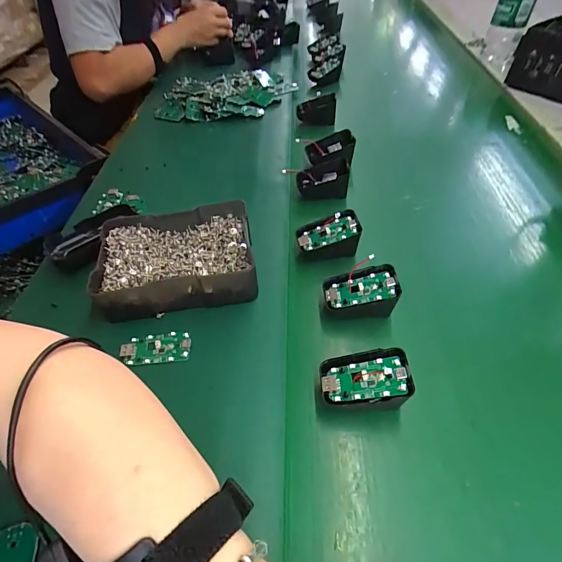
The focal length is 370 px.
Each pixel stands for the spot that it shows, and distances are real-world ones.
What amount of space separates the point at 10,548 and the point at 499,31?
3.604ft

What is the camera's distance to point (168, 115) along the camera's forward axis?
0.67m

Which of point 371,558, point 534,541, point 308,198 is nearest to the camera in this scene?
point 371,558

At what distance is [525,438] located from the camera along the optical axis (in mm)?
641

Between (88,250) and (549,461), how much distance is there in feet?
2.49

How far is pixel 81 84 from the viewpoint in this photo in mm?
717

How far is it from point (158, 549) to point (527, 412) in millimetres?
688

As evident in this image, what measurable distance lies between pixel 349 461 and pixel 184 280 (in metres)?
0.21

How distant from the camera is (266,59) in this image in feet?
2.86

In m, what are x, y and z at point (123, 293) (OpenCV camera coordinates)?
(-0.147, 0.012, 0.336)

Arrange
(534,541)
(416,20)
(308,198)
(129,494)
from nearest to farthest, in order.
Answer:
1. (129,494)
2. (308,198)
3. (534,541)
4. (416,20)

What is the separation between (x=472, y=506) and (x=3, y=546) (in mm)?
725

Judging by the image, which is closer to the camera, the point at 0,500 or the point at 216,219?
the point at 0,500

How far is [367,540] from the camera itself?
24.2 centimetres

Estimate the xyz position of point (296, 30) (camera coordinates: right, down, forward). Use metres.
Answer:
(0.046, -0.790, 1.197)

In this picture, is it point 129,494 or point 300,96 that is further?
point 300,96

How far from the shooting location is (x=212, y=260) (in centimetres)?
39.8

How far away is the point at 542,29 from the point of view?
0.69 metres

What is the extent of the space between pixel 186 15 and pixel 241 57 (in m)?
0.13

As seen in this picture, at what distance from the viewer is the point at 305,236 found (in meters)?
0.42

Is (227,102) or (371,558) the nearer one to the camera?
(371,558)

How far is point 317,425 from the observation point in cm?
30.8

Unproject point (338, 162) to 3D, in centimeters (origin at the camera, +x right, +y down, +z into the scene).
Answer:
(7.5, -15.5, 49.5)
